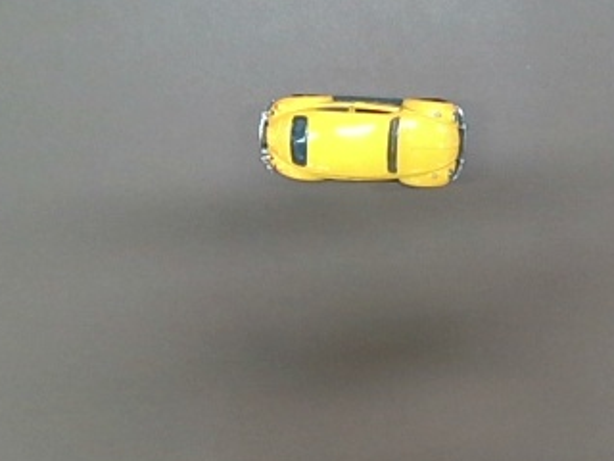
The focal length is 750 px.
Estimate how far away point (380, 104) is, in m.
0.391
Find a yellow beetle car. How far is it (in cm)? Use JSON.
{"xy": [359, 139], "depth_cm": 38.1}
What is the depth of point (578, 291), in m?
0.442
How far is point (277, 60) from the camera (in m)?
0.407
